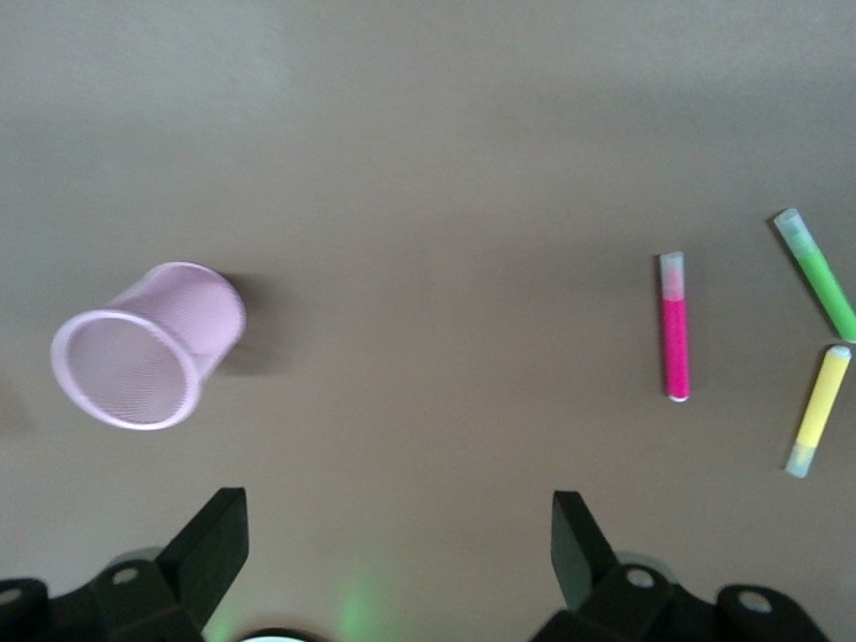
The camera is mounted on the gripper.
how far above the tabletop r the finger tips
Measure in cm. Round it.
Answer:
I'd estimate 25 centimetres.
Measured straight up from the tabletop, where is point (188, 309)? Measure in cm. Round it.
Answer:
It's 6 centimetres up.
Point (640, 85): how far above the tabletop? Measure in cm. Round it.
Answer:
Its height is 0 centimetres.
